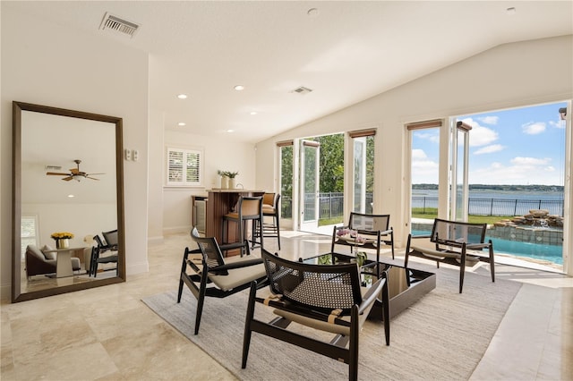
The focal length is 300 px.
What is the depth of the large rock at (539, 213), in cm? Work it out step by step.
Edge pixels: (527, 213), (549, 214)
Actual size ≈ 39.3 cm
Apparent size = √((549 - 527)² + (214 - 213)²) = 22 px
Distance = focal length · actual size / apparent size = 300 · 39.3 / 22 = 535.9 cm
